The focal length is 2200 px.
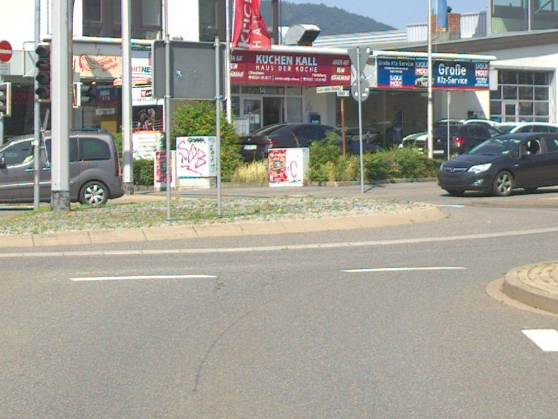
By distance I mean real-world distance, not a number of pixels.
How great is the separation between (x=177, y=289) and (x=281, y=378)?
7.20 m

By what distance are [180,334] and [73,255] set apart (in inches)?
404

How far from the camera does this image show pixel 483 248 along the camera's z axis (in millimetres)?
27870

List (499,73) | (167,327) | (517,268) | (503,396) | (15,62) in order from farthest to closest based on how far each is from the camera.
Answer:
(499,73) → (15,62) → (517,268) → (167,327) → (503,396)

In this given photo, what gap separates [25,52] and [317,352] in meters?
44.1

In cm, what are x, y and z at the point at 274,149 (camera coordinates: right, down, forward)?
(-14, -165, 6115)

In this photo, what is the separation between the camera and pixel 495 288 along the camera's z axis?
20874mm

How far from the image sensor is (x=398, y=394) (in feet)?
43.1

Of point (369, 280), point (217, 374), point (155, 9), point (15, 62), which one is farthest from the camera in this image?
point (155, 9)

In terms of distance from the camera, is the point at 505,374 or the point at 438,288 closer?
the point at 505,374

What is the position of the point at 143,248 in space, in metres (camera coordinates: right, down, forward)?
(-1.70, 0.49, 27.66)

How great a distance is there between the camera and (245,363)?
48.4 feet

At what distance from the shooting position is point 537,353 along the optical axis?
15.3m

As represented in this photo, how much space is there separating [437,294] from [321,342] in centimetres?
428

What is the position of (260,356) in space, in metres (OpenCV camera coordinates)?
(-0.13, 1.00, 15.19)

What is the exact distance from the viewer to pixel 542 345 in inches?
626

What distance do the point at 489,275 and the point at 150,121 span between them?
3538cm

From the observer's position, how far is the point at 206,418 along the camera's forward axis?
39.3 feet

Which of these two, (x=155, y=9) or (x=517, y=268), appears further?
(x=155, y=9)

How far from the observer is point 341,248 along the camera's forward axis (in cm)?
2804

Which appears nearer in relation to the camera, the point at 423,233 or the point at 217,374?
the point at 217,374

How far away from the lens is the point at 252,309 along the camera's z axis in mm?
18749

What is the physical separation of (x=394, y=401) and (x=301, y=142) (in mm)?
48247
